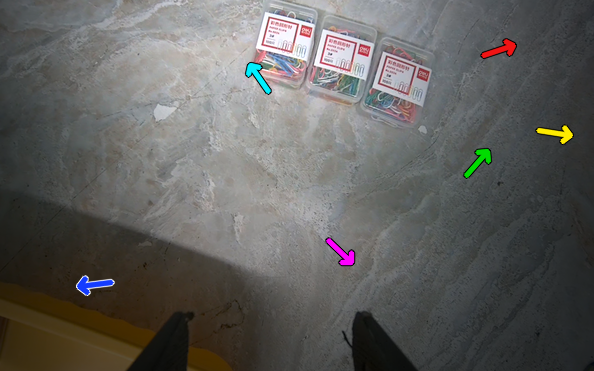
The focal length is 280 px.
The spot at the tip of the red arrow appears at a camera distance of 312 millimetres.
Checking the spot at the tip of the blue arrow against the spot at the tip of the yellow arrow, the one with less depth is the spot at the tip of the blue arrow.
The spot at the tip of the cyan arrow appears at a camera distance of 266 millimetres.
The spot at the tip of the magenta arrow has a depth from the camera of 258 millimetres.
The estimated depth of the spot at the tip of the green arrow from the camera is 292 millimetres.
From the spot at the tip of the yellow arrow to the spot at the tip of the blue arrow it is 473 millimetres.
